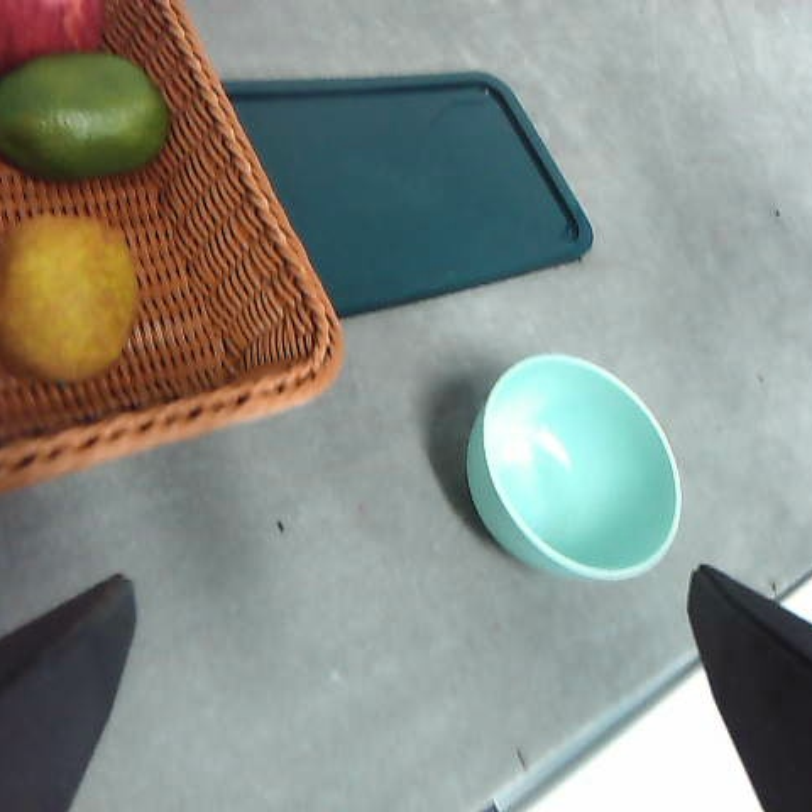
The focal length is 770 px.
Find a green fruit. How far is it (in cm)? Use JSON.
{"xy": [70, 117], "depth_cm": 34.5}
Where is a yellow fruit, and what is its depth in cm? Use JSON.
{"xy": [61, 300], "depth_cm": 30.8}
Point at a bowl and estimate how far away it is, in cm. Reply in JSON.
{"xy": [574, 481], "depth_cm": 44.6}
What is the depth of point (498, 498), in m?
0.363
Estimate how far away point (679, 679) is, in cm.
43.4
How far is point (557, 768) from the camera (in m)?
0.377
